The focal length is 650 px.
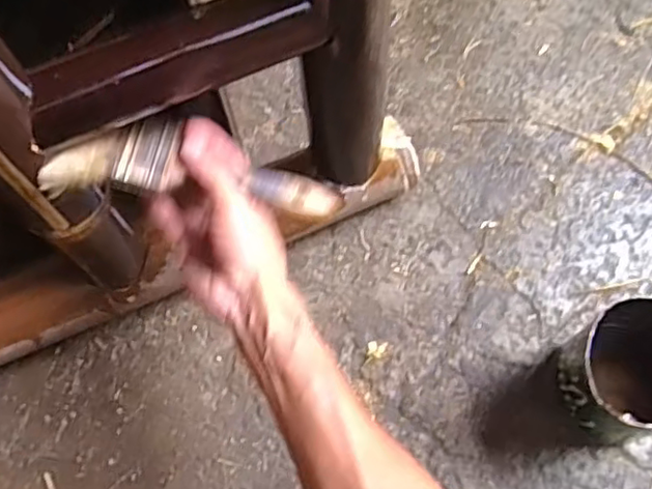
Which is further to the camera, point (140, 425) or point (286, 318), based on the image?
point (140, 425)

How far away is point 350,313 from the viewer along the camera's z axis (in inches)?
25.12

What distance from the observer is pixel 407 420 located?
0.597m

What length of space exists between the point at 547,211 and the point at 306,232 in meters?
0.247

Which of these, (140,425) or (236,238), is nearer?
(236,238)

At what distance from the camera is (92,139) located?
432mm

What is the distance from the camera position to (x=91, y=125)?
1.386 ft

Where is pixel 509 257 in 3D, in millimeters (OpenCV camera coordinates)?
(182, 13, 646)

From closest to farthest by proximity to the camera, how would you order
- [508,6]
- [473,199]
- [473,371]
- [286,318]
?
[286,318]
[473,371]
[473,199]
[508,6]

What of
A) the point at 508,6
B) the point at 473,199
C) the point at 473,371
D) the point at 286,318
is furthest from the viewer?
the point at 508,6

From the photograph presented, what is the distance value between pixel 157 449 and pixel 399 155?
13.93 inches

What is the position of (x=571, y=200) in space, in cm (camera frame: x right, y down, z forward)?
(25.1, -4.5, 66.6)

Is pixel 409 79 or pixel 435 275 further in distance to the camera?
pixel 409 79

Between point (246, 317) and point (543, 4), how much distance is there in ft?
1.860

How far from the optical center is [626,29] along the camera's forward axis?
2.446ft

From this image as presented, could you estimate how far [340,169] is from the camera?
0.591 meters

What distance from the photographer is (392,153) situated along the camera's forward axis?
608 millimetres

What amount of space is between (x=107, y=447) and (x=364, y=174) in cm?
34.9

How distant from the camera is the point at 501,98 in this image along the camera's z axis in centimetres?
71.9

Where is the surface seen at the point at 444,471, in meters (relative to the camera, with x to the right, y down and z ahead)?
(0.105, 0.202, 0.577)

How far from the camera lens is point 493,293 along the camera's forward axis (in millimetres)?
632

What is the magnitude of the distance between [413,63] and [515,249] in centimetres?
25.0

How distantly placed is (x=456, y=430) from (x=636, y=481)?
158 mm
